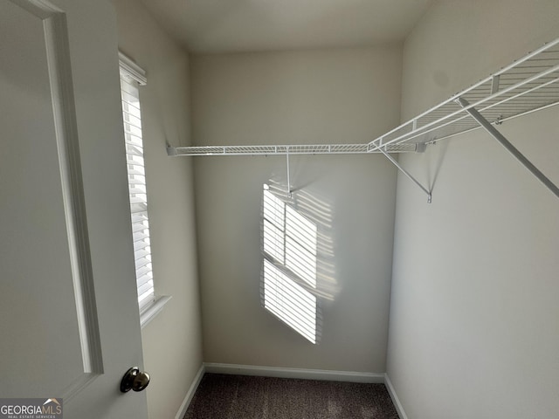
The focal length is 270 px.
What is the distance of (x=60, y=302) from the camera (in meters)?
0.53

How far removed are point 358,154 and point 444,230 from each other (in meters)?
0.82

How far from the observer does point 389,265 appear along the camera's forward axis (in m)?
2.01

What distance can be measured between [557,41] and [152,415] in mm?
2093

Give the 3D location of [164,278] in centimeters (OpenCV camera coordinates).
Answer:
(-69, 42, 161)

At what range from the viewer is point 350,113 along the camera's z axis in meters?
1.88

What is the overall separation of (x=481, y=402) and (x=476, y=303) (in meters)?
0.37

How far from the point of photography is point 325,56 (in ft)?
6.05

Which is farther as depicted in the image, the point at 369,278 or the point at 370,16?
the point at 369,278

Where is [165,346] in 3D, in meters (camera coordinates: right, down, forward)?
(-0.69, 0.83, 1.62)

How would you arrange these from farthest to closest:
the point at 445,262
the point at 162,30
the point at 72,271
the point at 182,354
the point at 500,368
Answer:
the point at 182,354, the point at 162,30, the point at 445,262, the point at 500,368, the point at 72,271

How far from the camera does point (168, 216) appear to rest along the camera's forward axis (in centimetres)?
165

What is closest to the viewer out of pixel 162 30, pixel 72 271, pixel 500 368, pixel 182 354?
pixel 72 271

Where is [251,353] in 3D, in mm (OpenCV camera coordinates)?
(-232, 1174, 2189)

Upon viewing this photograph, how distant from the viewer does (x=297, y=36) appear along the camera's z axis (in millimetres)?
1691

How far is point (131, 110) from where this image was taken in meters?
1.34

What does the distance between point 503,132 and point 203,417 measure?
2.31m

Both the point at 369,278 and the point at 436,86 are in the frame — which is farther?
the point at 369,278

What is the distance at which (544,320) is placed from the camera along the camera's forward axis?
0.77 metres

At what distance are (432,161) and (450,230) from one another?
0.38 meters

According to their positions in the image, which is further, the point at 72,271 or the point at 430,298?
the point at 430,298

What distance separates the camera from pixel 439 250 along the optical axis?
53.0 inches

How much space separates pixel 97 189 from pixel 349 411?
2.12 m
